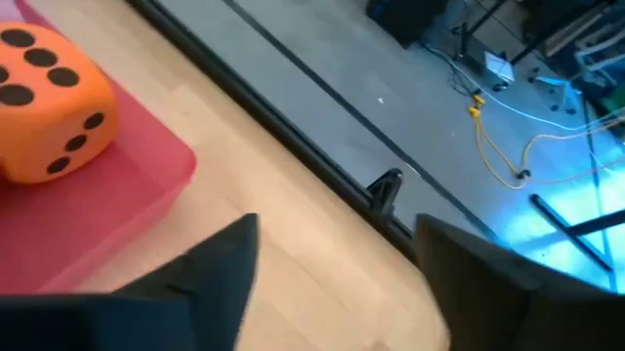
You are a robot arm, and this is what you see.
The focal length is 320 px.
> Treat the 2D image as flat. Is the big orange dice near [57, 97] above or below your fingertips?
Above.
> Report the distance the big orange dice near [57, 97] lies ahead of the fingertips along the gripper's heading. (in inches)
Around 4 inches.
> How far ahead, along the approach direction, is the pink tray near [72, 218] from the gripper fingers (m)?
Around 0.11 meters.
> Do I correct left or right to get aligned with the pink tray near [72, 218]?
Left.
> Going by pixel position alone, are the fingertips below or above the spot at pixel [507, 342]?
Above.
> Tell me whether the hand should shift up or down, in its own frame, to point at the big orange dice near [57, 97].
Up.
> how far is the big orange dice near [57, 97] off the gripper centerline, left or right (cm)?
17 centimeters to the left.
